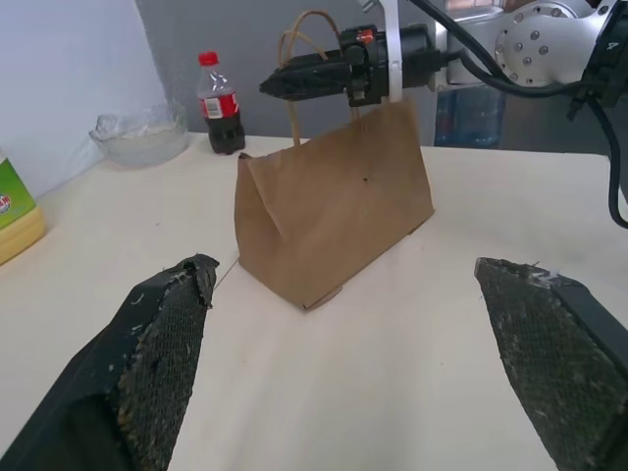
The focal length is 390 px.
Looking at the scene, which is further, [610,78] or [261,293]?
[261,293]

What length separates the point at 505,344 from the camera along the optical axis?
3.44 inches

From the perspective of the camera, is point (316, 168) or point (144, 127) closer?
point (316, 168)

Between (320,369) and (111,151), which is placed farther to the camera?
(111,151)

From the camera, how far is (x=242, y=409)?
0.924 ft

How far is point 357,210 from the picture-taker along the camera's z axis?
37.1 centimetres

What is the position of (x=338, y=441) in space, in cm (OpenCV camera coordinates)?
(1.6, 13.6, 25.6)

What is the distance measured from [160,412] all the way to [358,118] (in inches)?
13.03

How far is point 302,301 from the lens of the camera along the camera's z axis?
13.49 inches

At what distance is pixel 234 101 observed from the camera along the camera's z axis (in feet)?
2.014

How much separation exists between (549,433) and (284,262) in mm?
277

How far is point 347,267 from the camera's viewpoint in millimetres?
368

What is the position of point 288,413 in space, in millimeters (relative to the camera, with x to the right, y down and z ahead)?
(-18, 126, 275)

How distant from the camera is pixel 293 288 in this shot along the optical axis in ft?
1.133

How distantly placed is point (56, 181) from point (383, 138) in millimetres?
539

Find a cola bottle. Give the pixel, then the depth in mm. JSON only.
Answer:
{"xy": [221, 104], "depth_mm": 602}

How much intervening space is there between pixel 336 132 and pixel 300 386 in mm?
215

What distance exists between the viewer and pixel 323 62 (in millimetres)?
285
